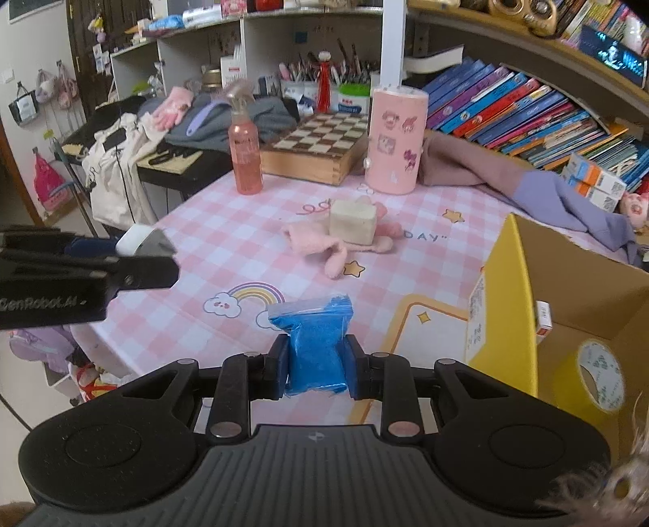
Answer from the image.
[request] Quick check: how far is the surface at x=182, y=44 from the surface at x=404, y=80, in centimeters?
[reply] The distance is about 82.4cm.
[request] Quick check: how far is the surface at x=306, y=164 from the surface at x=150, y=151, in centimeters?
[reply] The distance is about 38.5cm.
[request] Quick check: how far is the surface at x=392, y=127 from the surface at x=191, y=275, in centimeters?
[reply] The distance is about 33.1cm.
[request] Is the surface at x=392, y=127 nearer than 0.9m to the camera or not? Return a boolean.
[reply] True
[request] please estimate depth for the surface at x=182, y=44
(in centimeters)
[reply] Looks like 79.2cm.
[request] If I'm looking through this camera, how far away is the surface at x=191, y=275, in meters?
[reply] It's 0.337m away.
